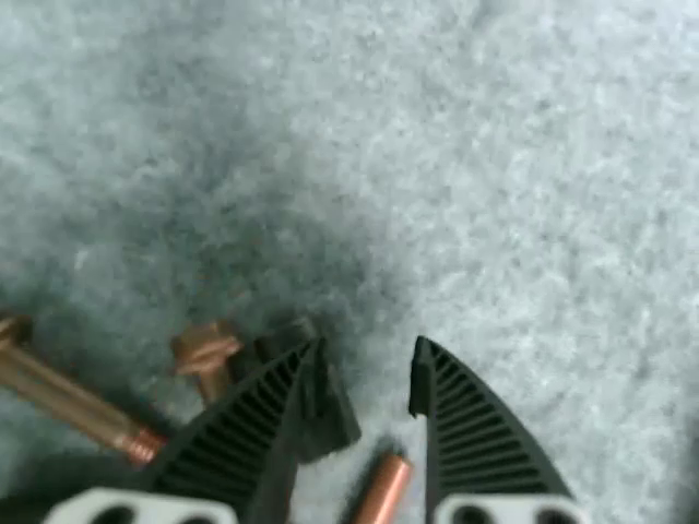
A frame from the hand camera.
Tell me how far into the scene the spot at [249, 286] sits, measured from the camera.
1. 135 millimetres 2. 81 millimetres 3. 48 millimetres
1
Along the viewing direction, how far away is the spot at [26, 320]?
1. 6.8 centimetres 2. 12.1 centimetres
2
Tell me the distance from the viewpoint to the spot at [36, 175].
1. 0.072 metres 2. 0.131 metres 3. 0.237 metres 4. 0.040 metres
2
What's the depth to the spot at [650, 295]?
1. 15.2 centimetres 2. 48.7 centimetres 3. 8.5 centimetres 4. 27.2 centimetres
1
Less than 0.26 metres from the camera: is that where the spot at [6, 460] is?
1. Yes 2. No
1
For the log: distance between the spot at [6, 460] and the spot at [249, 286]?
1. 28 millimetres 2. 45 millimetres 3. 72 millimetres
3
